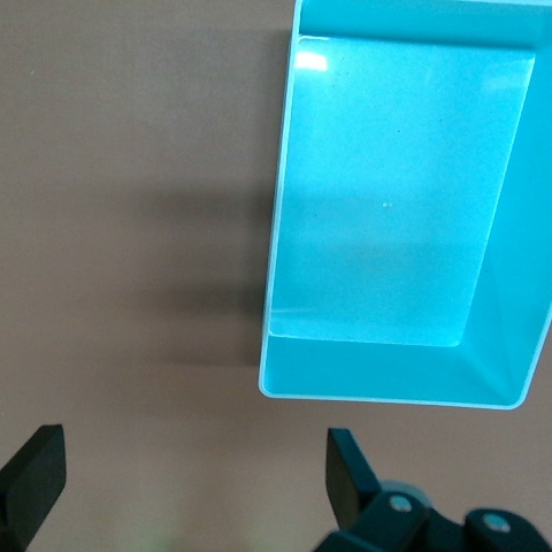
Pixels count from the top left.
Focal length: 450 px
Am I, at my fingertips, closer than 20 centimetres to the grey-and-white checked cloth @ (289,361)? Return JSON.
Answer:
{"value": null}
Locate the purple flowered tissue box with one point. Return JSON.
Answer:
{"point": null}
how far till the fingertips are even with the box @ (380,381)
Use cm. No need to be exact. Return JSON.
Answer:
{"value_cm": 25}
